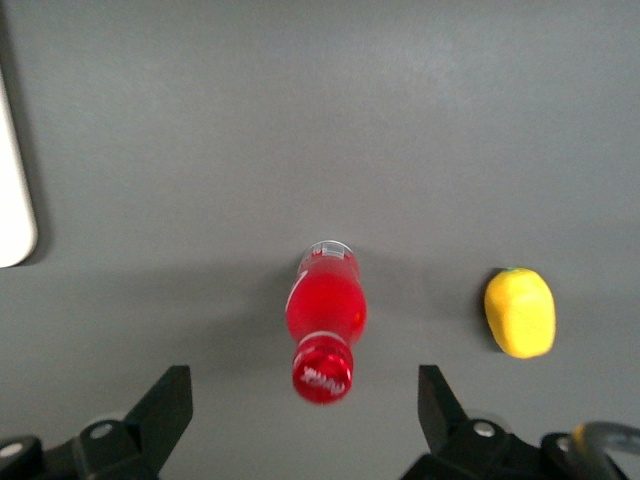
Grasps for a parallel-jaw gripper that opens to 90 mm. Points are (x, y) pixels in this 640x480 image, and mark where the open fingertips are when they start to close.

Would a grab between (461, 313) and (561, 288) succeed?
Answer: Yes

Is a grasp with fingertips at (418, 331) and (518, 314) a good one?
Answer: No

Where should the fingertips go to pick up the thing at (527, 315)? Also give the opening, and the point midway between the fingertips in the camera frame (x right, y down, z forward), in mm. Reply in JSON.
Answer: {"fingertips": [[473, 329], [550, 285]], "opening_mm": 76, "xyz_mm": [163, 58, 333]}

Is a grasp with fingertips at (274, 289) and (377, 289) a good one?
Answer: No

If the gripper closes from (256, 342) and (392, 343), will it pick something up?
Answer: Yes

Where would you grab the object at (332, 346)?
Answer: [[274, 344], [374, 346]]

